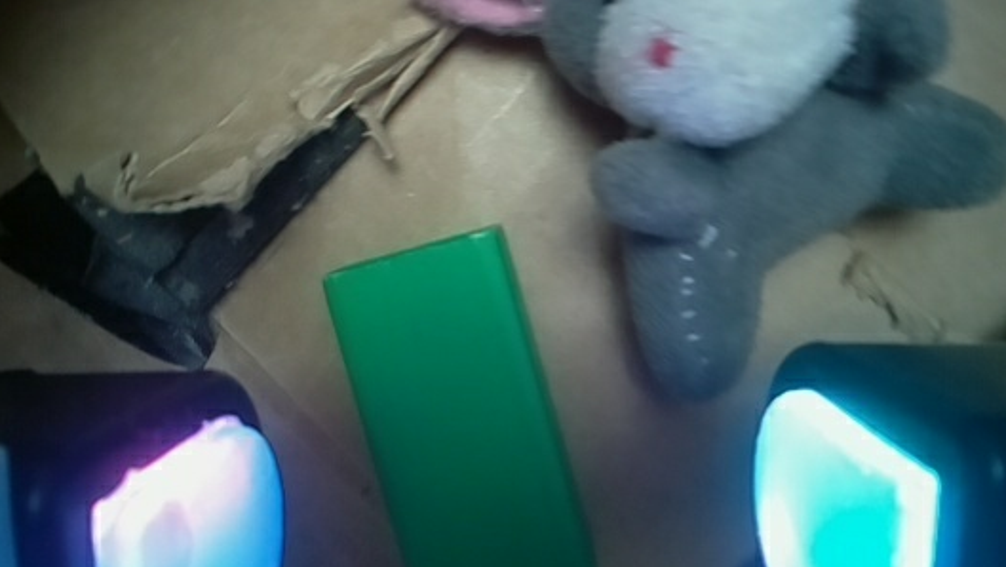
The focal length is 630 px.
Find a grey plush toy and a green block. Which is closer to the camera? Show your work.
Grey plush toy: pixel (708, 19), depth: about 7.1 cm
Green block: pixel (438, 343), depth: about 9.9 cm
Comparison: 7.1 < 9.9
Answer: grey plush toy
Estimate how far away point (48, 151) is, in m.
0.12
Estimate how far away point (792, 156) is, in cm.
7.9
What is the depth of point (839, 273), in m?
0.11
